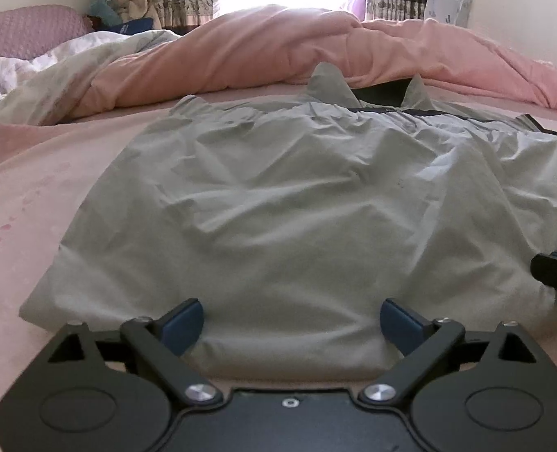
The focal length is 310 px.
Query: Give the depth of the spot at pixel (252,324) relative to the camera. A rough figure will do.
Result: Roughly 14 cm
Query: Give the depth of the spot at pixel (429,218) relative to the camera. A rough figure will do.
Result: Roughly 17 cm
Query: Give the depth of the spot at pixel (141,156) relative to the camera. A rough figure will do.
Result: Roughly 23 cm
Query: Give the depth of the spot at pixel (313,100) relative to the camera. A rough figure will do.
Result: Roughly 38 cm
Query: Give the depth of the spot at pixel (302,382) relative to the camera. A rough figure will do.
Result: Roughly 13 cm
